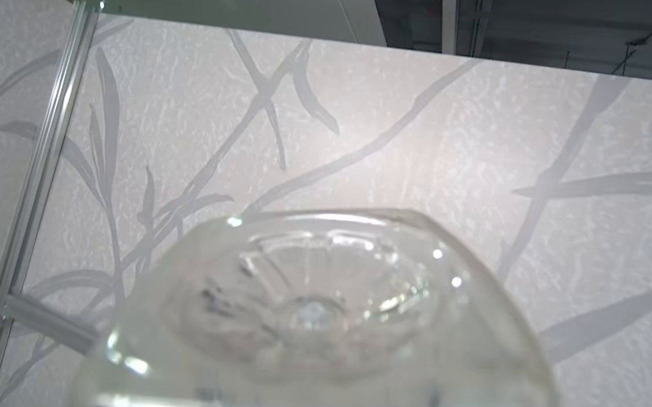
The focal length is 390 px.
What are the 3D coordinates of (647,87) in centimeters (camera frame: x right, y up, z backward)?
(39.9, 13.7, -48.9)

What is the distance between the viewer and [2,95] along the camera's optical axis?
643 mm

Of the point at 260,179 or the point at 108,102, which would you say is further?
the point at 108,102

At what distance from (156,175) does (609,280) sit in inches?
27.14

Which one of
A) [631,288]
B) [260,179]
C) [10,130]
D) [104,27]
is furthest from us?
[104,27]

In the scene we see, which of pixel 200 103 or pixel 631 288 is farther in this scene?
pixel 200 103

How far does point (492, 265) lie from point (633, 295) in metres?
0.156

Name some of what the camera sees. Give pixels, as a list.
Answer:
- clear plastic bottle (314, 341)

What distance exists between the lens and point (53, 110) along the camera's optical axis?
717 mm

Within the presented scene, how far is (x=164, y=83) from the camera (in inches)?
26.93

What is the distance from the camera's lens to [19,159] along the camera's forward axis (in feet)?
2.276

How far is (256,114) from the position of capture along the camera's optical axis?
633 millimetres

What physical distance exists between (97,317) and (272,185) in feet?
1.286

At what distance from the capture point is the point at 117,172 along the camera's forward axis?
69.9cm

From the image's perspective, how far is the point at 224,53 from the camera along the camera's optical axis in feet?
2.146

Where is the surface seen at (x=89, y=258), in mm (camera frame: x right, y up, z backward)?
(-434, -93, -699)

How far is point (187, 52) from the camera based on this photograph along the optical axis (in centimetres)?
67.4

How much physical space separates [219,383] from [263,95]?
1.697ft
